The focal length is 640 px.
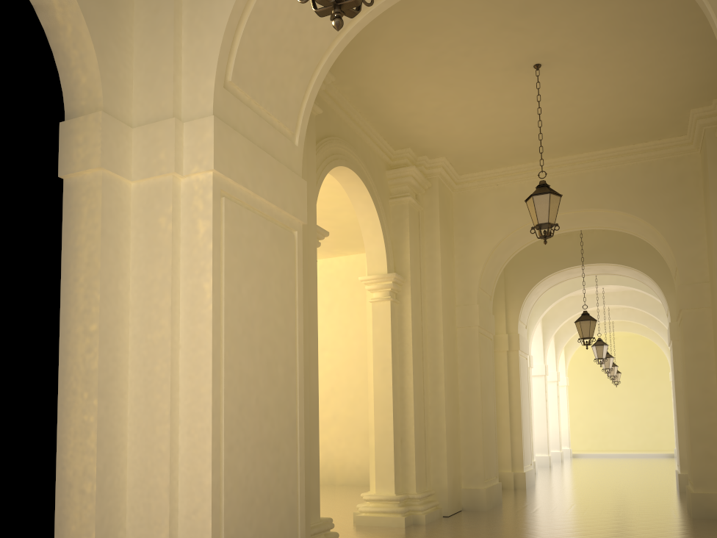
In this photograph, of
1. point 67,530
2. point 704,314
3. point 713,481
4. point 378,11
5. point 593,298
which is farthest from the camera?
point 593,298

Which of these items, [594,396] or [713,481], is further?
[594,396]

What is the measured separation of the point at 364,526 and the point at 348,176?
5.66 meters

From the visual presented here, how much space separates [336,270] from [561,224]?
7.77 metres

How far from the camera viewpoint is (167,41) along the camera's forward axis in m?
5.38

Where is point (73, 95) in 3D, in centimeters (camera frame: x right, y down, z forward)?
(-219, -131, 523)

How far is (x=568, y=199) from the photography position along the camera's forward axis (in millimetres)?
12453

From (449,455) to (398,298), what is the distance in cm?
301

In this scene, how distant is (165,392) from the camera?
15.4 feet

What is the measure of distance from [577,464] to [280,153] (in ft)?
76.8

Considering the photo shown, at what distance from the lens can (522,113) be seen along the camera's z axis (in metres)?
10.8

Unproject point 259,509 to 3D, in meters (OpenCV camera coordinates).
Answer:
(-0.80, 1.93, 4.99)

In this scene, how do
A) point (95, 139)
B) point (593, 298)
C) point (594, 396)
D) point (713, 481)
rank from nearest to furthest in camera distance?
point (95, 139) < point (713, 481) < point (593, 298) < point (594, 396)

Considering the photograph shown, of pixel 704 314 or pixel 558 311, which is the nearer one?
pixel 704 314

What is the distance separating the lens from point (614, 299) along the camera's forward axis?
2450cm

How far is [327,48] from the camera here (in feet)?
20.9

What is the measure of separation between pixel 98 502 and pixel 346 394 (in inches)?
556

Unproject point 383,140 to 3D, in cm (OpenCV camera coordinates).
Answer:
(44, -220, 1161)

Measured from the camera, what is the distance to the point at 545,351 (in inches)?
988

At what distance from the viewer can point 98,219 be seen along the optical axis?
490cm

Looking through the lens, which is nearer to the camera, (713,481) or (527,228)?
(713,481)

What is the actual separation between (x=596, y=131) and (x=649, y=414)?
28.1 m

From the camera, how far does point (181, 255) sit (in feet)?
16.5
